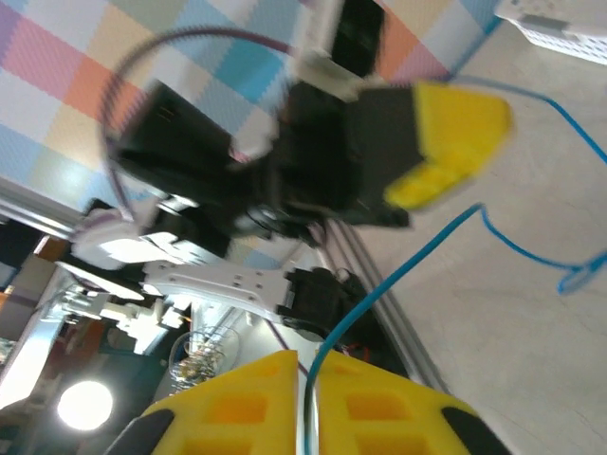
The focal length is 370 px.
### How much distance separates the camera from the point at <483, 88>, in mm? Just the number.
584

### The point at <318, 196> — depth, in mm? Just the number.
190

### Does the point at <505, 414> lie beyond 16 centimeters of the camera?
Yes.

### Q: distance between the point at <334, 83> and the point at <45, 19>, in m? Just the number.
0.551

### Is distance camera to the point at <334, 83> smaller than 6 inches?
No.

